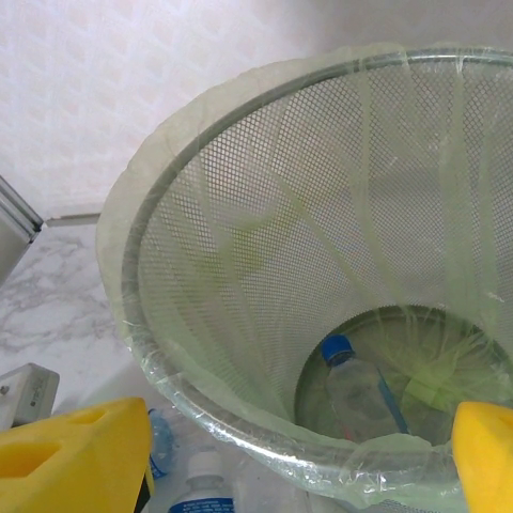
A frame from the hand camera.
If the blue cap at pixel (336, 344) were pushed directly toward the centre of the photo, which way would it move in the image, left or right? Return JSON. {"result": "left"}
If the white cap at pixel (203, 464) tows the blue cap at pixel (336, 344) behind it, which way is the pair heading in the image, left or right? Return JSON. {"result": "left"}
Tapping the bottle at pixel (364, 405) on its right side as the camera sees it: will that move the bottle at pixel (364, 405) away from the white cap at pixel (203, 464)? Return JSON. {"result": "no"}
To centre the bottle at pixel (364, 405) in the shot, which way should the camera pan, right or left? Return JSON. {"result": "right"}
